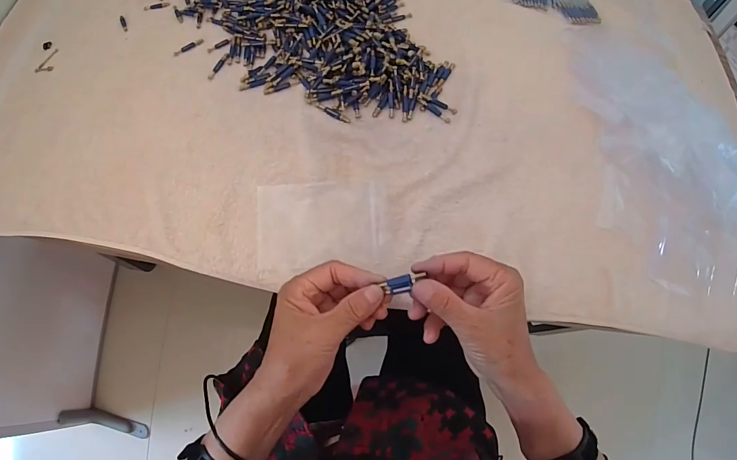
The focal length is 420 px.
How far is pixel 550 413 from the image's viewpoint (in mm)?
290

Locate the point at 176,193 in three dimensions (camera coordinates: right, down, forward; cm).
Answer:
(-19.3, -3.9, 38.8)

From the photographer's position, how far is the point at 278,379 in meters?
0.279

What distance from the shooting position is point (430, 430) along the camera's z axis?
465mm

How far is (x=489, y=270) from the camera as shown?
30.4cm

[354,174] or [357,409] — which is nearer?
[354,174]

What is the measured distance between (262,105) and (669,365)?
5.241 feet

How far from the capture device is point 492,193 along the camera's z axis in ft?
1.332

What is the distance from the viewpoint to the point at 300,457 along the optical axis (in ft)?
1.333

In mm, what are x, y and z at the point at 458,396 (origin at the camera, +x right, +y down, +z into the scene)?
(127, 225, 529)

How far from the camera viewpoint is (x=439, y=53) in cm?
45.8

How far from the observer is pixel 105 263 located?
42.17 inches

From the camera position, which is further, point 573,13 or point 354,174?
point 573,13

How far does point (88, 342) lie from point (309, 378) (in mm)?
1082

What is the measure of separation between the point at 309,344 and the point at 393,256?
0.128 m

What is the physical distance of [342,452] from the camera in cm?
40.4

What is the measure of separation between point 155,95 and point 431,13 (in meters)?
0.357

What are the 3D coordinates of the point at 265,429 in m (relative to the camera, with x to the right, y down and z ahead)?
(-0.080, 0.157, 0.295)

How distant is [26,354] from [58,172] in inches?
32.79

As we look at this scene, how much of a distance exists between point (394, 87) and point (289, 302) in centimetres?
25.3
